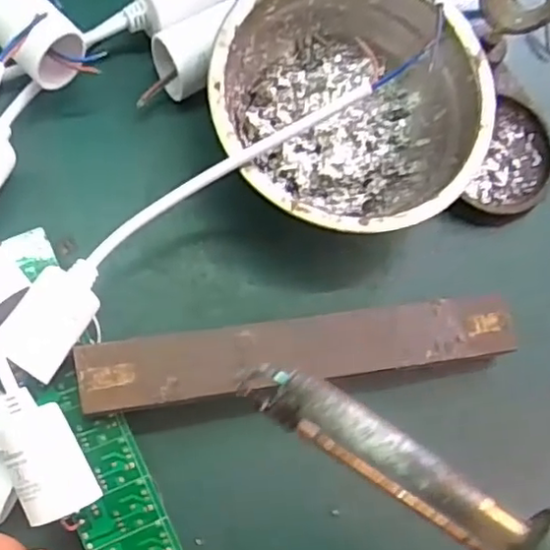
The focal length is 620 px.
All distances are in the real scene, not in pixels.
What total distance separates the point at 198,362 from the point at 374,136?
0.151 m

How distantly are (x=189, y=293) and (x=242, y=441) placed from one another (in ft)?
0.253

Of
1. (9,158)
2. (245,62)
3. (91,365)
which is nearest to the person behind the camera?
(91,365)

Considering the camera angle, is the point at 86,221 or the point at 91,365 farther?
the point at 86,221

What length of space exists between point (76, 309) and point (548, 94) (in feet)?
0.915

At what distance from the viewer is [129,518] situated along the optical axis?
25.1cm

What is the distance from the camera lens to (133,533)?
24.9cm

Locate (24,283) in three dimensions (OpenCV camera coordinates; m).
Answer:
(-0.105, 0.003, 0.253)

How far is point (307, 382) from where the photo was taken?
20.5 centimetres

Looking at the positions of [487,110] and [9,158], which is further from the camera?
[487,110]

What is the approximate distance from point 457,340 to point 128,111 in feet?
0.643

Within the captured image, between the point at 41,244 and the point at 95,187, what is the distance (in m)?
0.046

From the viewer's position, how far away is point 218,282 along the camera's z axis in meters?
0.313

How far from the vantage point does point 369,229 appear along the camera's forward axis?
29.6cm

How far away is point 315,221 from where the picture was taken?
29.2 cm

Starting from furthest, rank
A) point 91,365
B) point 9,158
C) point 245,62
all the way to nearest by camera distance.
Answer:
point 245,62
point 9,158
point 91,365

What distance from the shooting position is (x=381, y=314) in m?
0.311

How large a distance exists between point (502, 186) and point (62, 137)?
0.224 m

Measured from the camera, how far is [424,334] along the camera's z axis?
31.2cm

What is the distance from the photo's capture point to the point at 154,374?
0.263 meters

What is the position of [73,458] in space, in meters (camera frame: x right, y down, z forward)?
(-0.080, 0.071, 0.230)

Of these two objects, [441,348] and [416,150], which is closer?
[441,348]

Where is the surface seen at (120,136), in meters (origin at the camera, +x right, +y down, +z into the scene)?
(-0.079, -0.067, 0.325)
